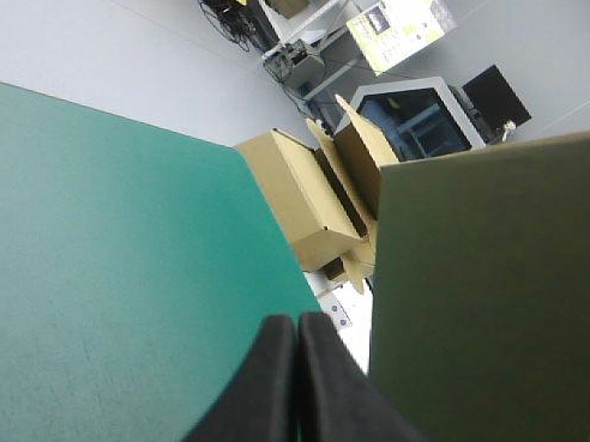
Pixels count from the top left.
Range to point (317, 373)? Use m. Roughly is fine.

0.09 metres

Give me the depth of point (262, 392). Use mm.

87 millimetres

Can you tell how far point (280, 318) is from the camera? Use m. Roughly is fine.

0.11 metres

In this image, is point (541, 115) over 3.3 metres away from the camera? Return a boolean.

False

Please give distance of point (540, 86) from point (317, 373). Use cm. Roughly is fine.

232 centimetres

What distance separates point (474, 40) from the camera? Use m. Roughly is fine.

2.27 metres

